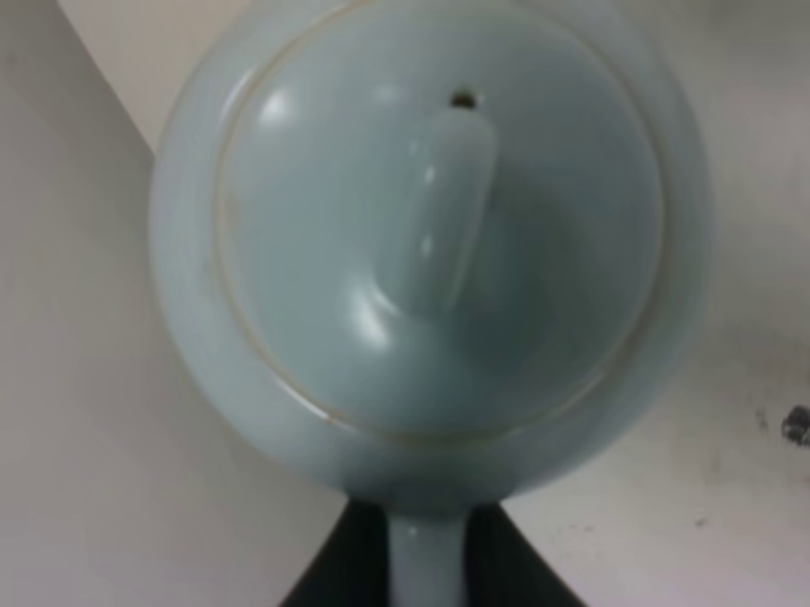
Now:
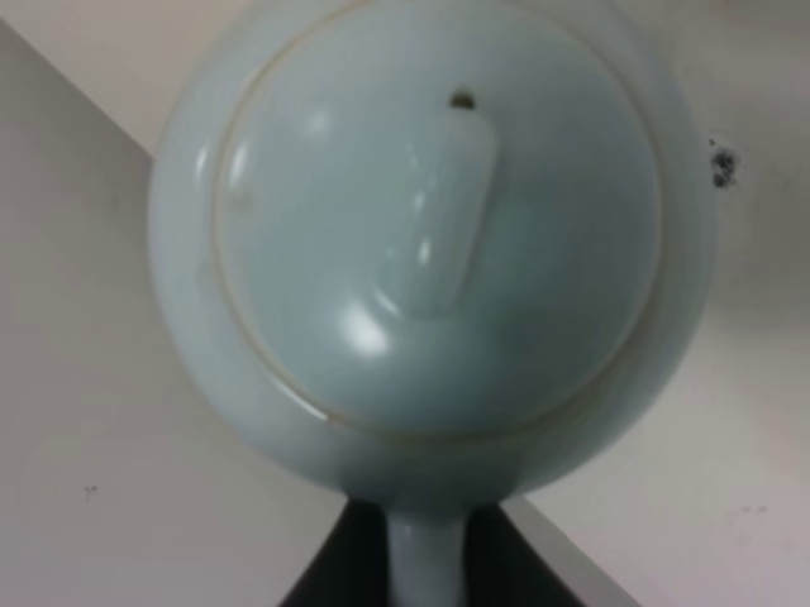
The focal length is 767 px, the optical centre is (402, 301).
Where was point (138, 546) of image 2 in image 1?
out of view
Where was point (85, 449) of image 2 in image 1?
out of view
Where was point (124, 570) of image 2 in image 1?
out of view
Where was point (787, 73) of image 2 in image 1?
[740, 99]
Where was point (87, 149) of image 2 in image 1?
out of view
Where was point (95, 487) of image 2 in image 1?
out of view
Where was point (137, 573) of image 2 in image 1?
out of view
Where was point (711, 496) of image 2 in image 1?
[538, 510]
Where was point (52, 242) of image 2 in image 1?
out of view
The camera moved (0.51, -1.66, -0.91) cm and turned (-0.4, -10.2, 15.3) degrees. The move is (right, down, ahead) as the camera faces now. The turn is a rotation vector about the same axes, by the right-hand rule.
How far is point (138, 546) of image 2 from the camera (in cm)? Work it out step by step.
Same point in image 1: out of view, so can't triangulate
Depth ≈ 31.2 cm
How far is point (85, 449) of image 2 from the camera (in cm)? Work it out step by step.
Same point in image 1: out of view, so can't triangulate
Depth ≈ 32.2 cm
